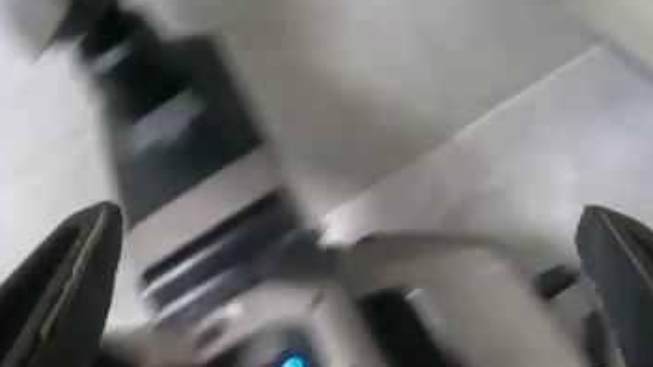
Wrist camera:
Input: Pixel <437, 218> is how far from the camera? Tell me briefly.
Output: It's roughly 37.1 inches from the lens.
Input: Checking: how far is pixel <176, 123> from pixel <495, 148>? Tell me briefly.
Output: Estimated: 21.9 inches.
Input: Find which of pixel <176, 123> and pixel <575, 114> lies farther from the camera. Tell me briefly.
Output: My answer is pixel <575, 114>.
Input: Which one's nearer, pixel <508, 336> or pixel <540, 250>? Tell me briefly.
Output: Pixel <508, 336> is closer to the camera.
